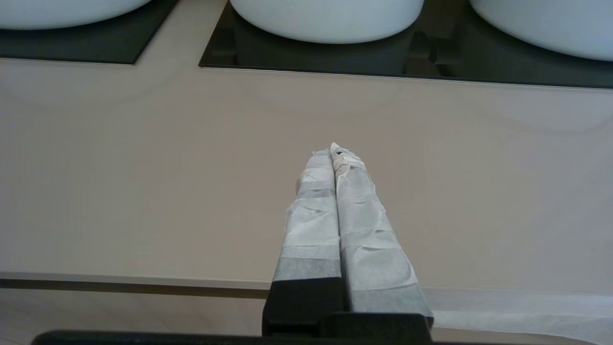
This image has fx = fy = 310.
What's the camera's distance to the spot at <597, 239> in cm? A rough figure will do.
26 cm.
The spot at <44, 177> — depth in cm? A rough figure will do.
29 cm.
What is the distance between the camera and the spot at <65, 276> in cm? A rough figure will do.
23 cm.
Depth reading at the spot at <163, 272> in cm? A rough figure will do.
24 cm.
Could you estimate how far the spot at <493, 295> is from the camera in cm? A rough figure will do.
24 cm.
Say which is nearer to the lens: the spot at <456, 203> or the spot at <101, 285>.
The spot at <101, 285>.
